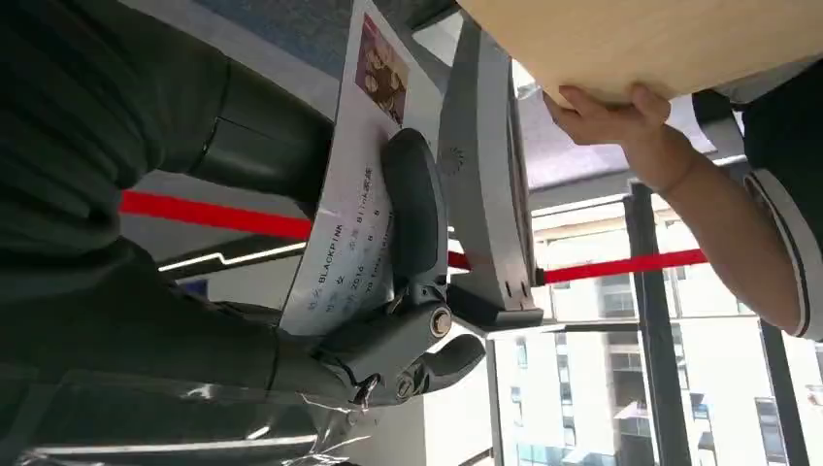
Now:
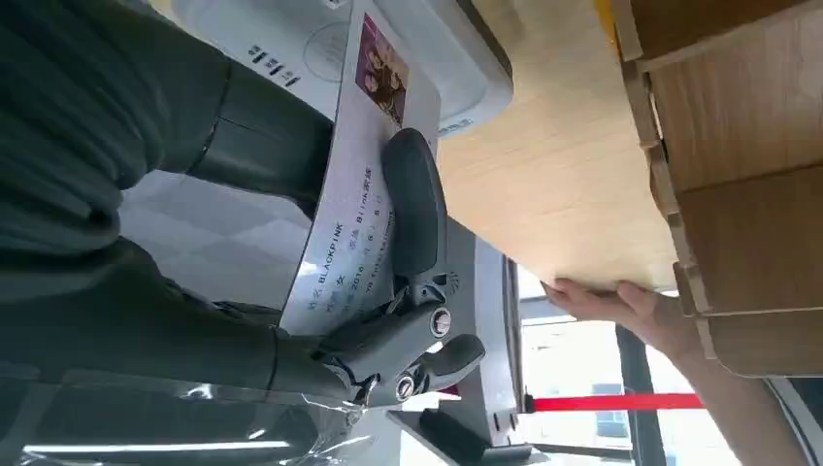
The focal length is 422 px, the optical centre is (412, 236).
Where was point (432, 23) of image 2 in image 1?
out of view
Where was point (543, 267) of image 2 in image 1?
[549, 74]
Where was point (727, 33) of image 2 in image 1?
out of view
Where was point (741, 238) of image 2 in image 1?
out of view
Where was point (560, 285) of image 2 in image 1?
[568, 103]
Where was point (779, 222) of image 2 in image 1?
out of view
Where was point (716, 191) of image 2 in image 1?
out of view
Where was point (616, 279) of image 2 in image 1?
[630, 88]
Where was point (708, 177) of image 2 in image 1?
out of view
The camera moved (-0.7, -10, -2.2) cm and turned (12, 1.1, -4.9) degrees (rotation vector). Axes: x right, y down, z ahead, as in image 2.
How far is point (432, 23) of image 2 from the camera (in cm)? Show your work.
Same point in image 1: out of view, so can't triangulate
Depth by eye ≈ 14.7 cm
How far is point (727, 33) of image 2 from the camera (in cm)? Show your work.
Same point in image 1: out of view, so can't triangulate
Depth by eye ≈ 8.7 cm
